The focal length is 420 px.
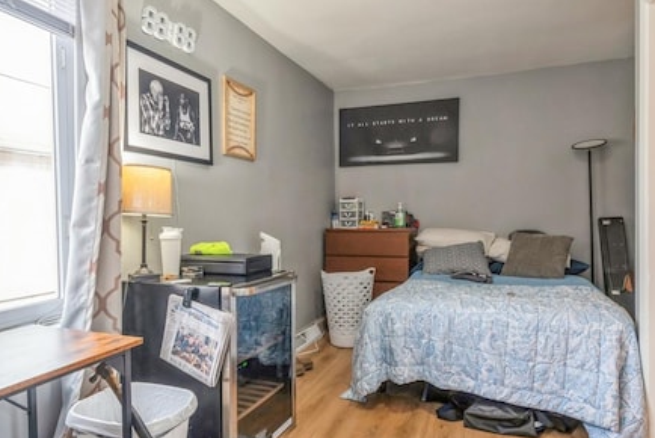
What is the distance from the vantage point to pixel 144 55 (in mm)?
1927

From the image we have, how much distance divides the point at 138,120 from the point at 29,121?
0.45 m

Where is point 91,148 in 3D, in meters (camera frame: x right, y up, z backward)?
(-0.87, 0.26, -1.53)

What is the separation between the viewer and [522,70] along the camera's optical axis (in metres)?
3.76

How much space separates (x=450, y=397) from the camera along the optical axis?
8.08 feet

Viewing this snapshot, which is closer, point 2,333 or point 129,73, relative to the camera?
point 2,333

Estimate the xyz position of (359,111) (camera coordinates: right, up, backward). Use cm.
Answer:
(33, 111, -425)

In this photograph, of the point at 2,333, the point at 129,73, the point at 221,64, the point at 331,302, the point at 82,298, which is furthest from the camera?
the point at 331,302

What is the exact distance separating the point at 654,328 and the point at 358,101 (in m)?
3.12

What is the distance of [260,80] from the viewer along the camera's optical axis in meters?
2.94

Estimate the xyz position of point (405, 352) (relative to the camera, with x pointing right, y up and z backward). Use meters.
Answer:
(0.43, -0.75, -2.42)

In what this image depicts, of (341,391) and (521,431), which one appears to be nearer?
(521,431)

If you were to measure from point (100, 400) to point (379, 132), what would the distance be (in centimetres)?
338

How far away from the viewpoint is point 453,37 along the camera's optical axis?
3016 mm

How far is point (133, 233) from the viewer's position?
192 centimetres

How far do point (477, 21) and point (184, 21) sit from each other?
1.88 metres

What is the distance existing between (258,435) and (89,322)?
91 cm

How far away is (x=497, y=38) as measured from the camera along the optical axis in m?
3.06

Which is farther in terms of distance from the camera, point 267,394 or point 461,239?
point 461,239

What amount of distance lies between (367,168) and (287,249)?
142 centimetres

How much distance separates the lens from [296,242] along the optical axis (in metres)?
3.48

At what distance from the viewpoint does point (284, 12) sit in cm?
259

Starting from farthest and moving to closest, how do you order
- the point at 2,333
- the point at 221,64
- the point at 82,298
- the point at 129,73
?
the point at 221,64 > the point at 129,73 > the point at 82,298 > the point at 2,333
